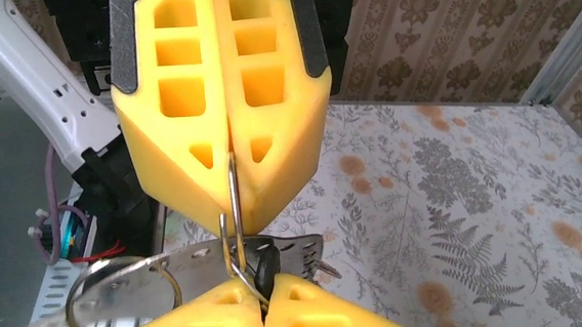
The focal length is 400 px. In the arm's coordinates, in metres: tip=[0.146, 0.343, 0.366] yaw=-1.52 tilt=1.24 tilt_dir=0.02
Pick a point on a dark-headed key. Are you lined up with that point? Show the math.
Dark-headed key: pixel (263, 260)
Where the gripper would land, going straight down: (262, 297)
Error right in the image: about 0.000 m
Error up in the image: about 0.004 m
Image right, in the arm's axes = (cos(yaw), sin(yaw)) = (cos(-1.52), sin(-1.52)) = (0.051, -0.999)
Image up, in the arm's axes = (-sin(yaw), cos(yaw)) = (0.999, 0.051)
Move = error right * image right + error up * image up = 0.000 * (0.051, -0.999) + 0.004 * (0.999, 0.051) = (0.004, 0.000) m
Goal = tip + move = (0.146, 0.343) + (0.004, 0.000) = (0.150, 0.343) m
Length of the move = sqrt(0.004^2 + 0.000^2) = 0.004 m
Lined up (within 0.02 m)? 0.004 < 0.02, so yes
